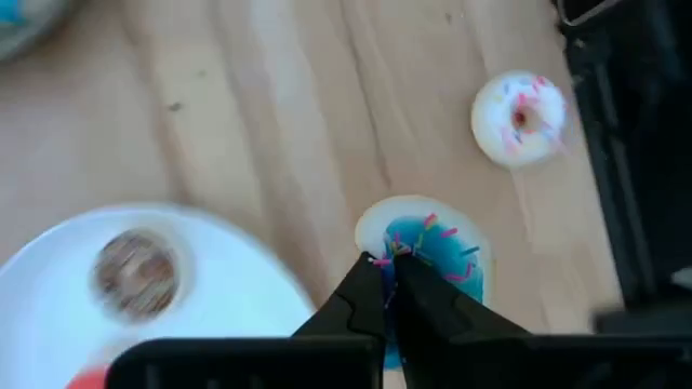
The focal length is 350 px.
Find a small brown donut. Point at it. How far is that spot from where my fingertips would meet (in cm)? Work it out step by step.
Where the fingertips would meet: pixel (381, 259), depth ≈ 11.0 cm
Small brown donut: pixel (137, 277), depth ≈ 18.9 cm
Ahead = object depth − fingertip depth = 18.9 − 11.0 = 7.9 cm
Right of the fingertips ≈ -12.5 cm
Down from the fingertips ≈ 2.4 cm
Total distance = √(ahead² + right² + down²) = √(7.9² + (-12.5)² + 2.4²) = 15.0 cm
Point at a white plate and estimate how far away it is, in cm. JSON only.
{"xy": [245, 300], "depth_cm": 19.6}
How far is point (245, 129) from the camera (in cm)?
20.0
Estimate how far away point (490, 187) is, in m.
0.201
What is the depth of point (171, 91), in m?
0.198
